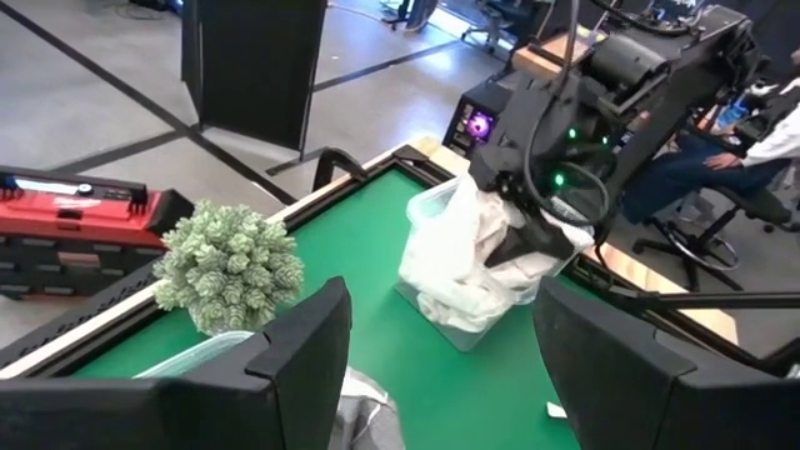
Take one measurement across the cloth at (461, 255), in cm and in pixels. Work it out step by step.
Real span ≈ 14.7 cm
Opposite edges: (422, 225), (521, 302)
Span in pixels = √((521 − 422)² + (302 − 225)²) = 125 px
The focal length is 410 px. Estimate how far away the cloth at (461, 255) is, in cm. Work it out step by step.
Distance from the camera = focal length × real span ÷ span in pixels = 410 × 14.7 ÷ 125 = 48.2 cm
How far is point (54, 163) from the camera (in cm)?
163.2
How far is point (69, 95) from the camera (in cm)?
196.1
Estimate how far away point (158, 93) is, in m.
2.186
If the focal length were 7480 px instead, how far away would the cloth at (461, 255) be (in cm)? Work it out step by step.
Distance from the camera = focal length × real span ÷ span in pixels = 7480 × 14.7 ÷ 125 = 879.6 cm
